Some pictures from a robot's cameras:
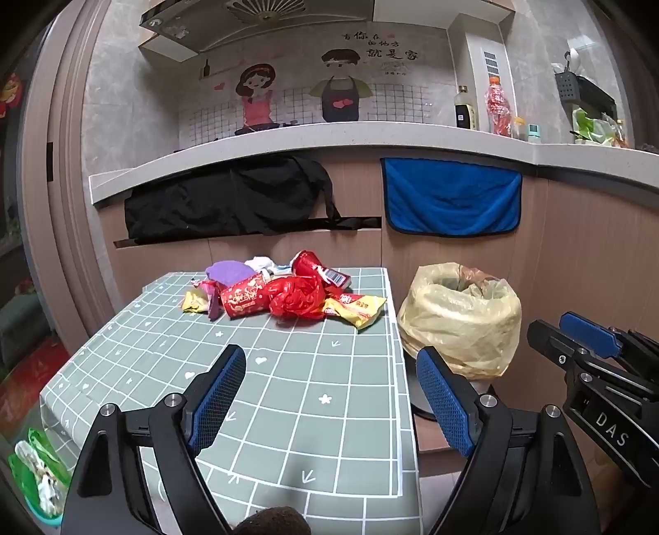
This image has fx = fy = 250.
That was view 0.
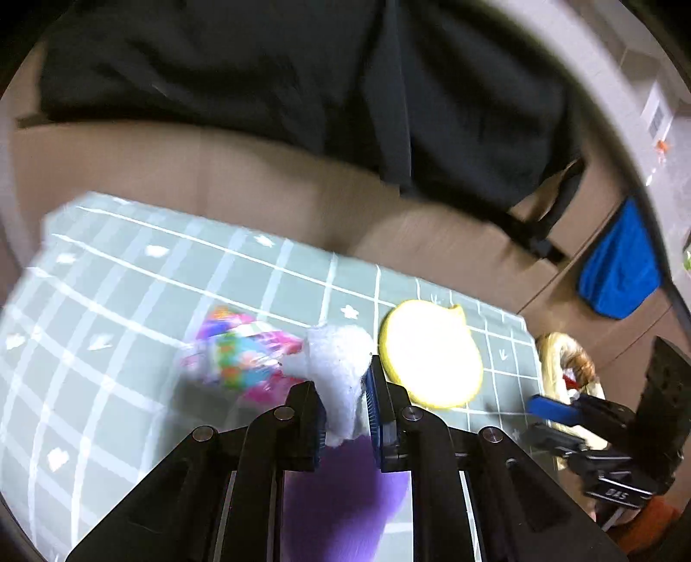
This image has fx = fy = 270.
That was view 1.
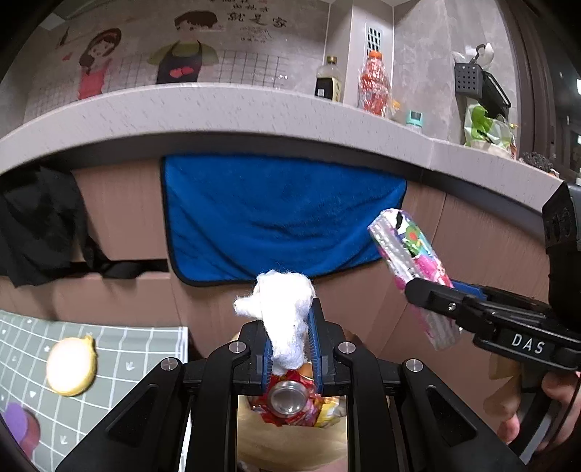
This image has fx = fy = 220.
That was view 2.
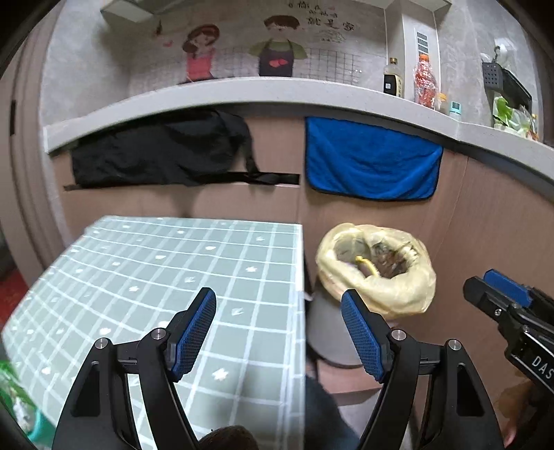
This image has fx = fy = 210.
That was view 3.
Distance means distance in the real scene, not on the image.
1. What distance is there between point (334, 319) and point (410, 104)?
I get 492 millimeters.
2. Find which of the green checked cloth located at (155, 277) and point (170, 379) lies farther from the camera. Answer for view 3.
The green checked cloth located at (155, 277) is the farther one.
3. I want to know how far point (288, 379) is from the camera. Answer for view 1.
Approximately 179 millimeters.
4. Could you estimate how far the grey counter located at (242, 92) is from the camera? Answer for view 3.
The grey counter located at (242, 92) sits about 355 millimeters away.
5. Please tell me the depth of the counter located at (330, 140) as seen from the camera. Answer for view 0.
It's roughly 466 millimeters from the lens.
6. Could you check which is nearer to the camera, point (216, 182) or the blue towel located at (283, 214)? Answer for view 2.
It's point (216, 182).
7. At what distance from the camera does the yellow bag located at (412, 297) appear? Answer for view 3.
Depth: 312 millimeters.
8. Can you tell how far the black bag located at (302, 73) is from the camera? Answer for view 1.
129 millimeters or so.
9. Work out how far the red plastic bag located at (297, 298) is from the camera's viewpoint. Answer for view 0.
Close to 374 millimeters.
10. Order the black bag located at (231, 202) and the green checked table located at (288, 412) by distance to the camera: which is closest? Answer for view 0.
The green checked table is in front.
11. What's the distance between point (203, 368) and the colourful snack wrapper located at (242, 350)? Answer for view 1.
approx 32 millimeters
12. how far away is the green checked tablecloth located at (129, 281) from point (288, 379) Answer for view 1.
I get 160 millimeters.
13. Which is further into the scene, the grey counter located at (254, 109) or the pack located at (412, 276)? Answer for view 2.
I'd go with the grey counter.
